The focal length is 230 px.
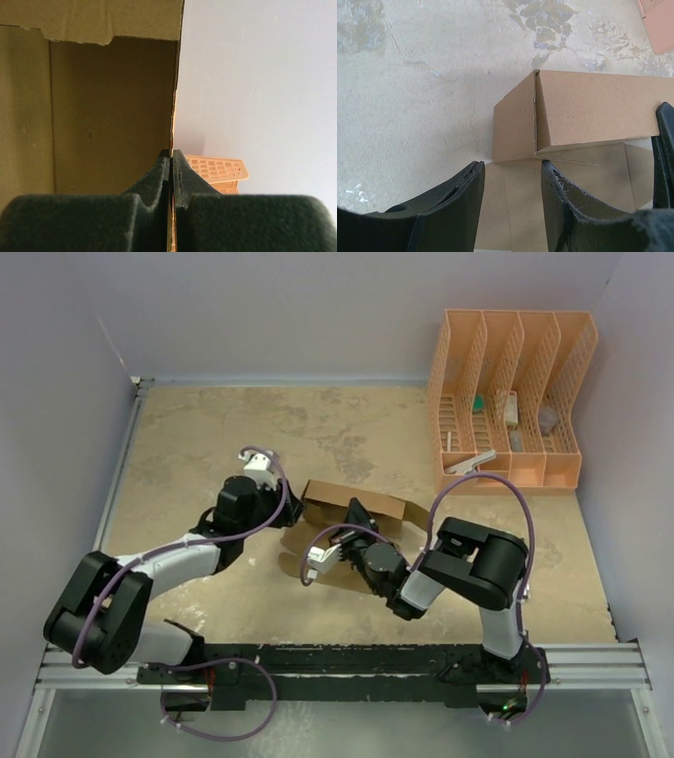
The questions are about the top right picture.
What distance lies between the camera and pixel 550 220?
9.7cm

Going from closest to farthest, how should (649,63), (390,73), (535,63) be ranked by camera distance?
(390,73), (535,63), (649,63)

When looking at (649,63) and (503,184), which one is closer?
(503,184)

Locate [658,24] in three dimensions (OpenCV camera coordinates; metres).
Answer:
(0.239, -0.159, 0.333)

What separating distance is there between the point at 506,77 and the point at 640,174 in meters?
0.22

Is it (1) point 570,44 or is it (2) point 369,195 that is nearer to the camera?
(2) point 369,195

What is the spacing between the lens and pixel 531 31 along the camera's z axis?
0.882 ft

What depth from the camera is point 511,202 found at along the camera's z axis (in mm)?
222

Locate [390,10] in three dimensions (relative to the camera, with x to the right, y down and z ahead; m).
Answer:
(-0.105, -0.106, 0.217)

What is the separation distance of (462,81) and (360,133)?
0.318 ft

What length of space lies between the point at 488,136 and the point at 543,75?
0.339 feet

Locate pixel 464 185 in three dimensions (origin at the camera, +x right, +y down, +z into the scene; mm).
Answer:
(-18, 26, 100)

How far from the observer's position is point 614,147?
0.28 m

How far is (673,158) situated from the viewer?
15.4 cm

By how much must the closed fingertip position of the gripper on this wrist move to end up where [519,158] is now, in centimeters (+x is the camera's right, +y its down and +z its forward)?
(0.6, -0.3, 0.9)

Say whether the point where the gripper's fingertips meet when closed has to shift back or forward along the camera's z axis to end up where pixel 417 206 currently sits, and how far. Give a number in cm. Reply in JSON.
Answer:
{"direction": "back", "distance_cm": 7.1}

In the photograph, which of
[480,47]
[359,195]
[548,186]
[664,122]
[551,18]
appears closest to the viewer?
[548,186]

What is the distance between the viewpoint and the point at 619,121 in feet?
0.49

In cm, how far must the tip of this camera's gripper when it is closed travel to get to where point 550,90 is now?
5.5

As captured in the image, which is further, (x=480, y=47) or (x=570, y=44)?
(x=570, y=44)

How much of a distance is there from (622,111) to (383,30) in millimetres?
214

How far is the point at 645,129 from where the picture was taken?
15.8cm

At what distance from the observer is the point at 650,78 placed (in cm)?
17.5

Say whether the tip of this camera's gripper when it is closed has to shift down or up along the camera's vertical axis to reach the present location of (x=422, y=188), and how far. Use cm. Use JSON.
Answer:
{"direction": "down", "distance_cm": 2.7}

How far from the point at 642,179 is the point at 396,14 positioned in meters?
0.34

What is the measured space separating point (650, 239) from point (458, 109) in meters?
0.20

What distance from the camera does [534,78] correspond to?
0.14 metres
